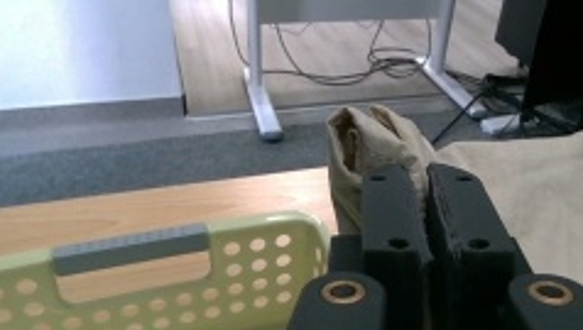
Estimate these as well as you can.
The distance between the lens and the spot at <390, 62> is 92 inches.
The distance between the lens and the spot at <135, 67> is 70 inches.
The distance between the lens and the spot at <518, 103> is 75 inches.
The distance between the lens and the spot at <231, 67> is 88 inches.
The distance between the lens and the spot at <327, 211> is 18 inches.
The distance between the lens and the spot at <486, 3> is 125 inches.
